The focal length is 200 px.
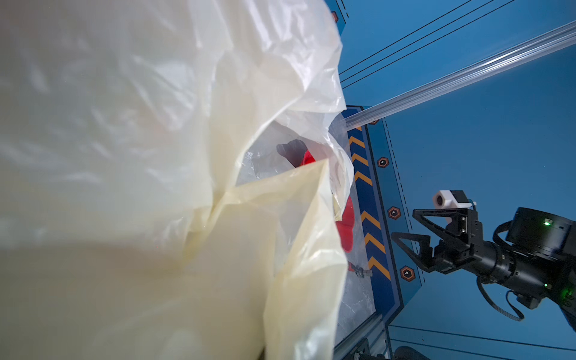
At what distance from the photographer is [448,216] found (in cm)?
34.4

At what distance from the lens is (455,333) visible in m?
0.590

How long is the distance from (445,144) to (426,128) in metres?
0.088

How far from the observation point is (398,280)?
2.307 feet

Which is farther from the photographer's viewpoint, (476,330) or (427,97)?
(427,97)

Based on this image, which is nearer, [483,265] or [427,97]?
[483,265]

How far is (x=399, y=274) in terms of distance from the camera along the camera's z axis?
0.705m

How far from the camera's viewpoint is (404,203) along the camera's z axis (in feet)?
2.479

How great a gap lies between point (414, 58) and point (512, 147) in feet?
1.294

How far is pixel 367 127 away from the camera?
3.019ft

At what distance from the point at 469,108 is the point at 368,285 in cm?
67.6

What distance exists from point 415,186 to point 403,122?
257 millimetres

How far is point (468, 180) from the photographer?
66.3 cm

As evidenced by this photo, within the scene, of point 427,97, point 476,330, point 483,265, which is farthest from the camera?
point 427,97

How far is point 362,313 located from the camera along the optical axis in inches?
22.76

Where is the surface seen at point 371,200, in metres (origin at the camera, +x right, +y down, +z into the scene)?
(0.370, 0.092, 0.828)

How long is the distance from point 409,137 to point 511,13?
39.0 cm

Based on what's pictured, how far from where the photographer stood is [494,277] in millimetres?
326

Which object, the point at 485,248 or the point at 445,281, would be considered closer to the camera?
the point at 485,248

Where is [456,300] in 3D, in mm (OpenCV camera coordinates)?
(527, 347, 606)

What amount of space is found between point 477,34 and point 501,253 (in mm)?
638

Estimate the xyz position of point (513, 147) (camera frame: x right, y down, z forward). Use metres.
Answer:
(0.714, -0.084, 0.620)

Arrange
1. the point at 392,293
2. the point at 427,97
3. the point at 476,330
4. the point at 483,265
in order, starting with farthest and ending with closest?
the point at 427,97 → the point at 392,293 → the point at 476,330 → the point at 483,265
